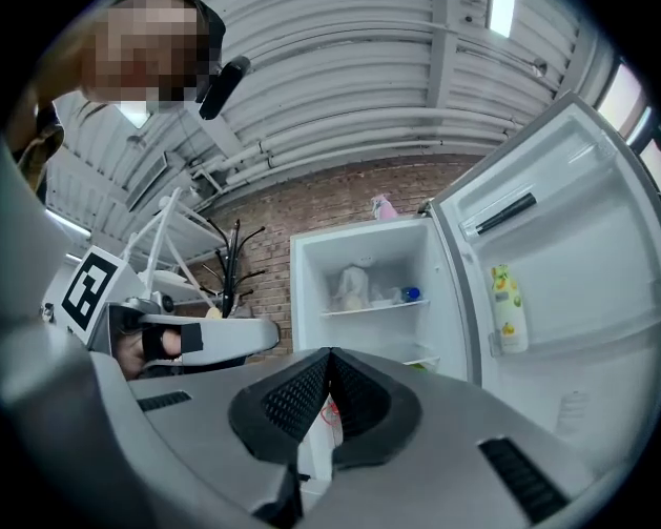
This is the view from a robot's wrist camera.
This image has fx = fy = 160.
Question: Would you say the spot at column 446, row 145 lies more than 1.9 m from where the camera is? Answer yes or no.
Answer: No

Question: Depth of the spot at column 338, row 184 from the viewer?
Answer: It's 127.0 cm away.

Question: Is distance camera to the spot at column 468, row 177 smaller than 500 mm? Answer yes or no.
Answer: Yes

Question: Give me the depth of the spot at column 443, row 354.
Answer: That's 39.4 cm.

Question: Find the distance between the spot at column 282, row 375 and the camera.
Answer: Depth: 6.5 cm.

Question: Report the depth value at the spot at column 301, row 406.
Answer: I'd say 6.8 cm.

